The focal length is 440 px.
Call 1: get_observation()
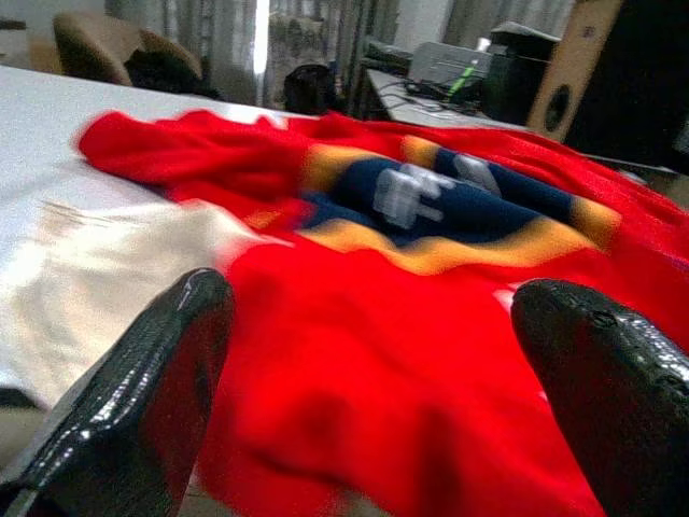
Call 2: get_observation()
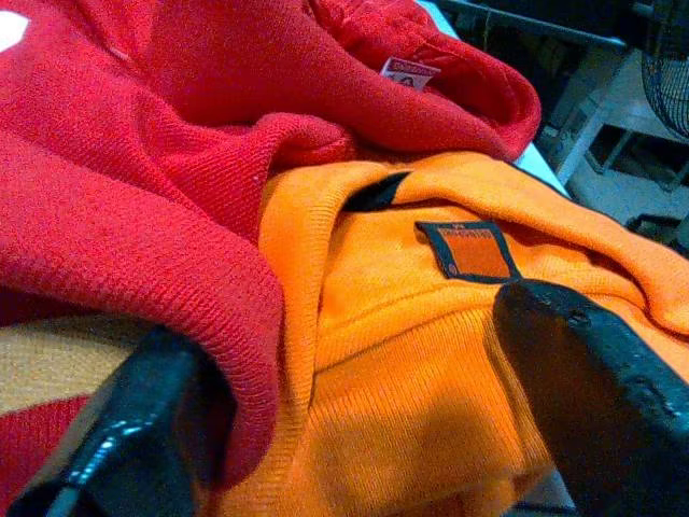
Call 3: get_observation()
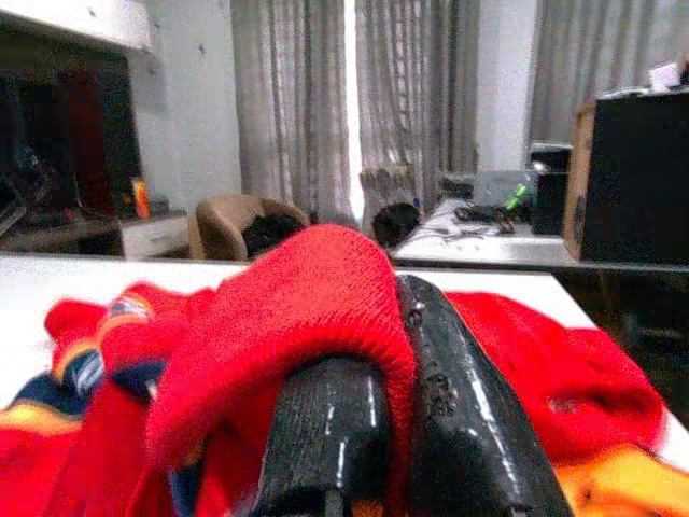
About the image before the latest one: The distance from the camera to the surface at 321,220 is 4.3 in.
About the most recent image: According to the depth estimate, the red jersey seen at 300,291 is 2.9 in from the camera.
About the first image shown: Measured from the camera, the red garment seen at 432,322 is 6.6 in away.
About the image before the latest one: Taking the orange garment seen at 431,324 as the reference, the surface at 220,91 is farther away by 1.1 in.
